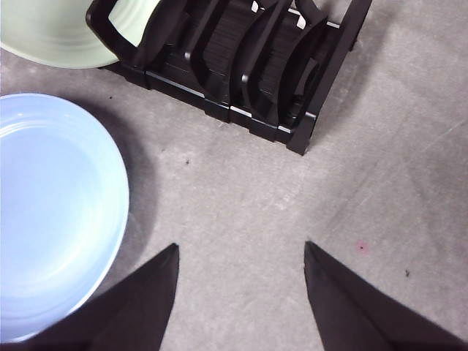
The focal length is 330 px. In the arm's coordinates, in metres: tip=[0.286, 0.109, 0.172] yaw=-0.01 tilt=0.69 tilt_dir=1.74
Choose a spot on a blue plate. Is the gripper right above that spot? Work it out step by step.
Blue plate: at (51, 212)
Spot straight below the gripper: (264, 266)
Gap right in the image ≈ -0.180 m
Gap up in the image ≈ 0.042 m
Image right, in the arm's axes = (cos(yaw), sin(yaw)) = (cos(-0.01), sin(-0.01)) = (1.000, -0.010)
Image up, in the arm's axes = (-sin(yaw), cos(yaw)) = (0.010, 1.000)
Move = gap right × image right + gap up × image up = -0.180 × (1.000, -0.010) + 0.042 × (0.010, 1.000) = (-0.180, 0.044) m
Goal = tip + move = (0.286, 0.109) + (-0.180, 0.044) = (0.106, 0.153) m
Distance to move = √((-0.180)² + 0.044²) = 0.185 m
Lined up (within 0.02 m)? 0.185 ≥ 0.02, so no
